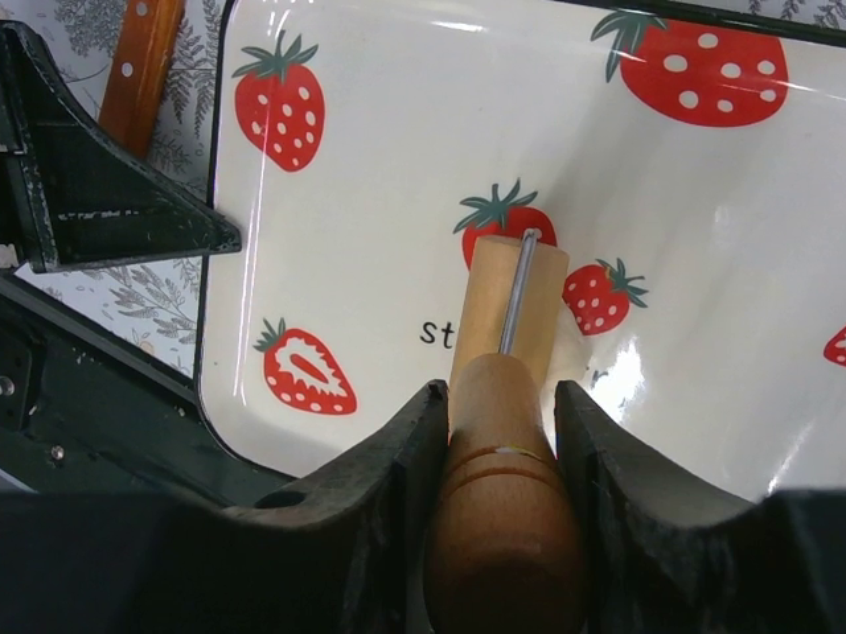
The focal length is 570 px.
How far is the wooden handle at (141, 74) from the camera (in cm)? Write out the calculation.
True size ≈ 2.8 cm
Edges: (113, 67), (164, 80)
Size in the image = √((164 − 113)² + (80 − 67)²) = 53 px
Depth = focal length × true size / size in the image = 570 × 2.8 / 53 = 30.1 cm
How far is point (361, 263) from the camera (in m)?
0.29
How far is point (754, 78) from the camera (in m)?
0.23
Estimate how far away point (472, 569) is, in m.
0.10
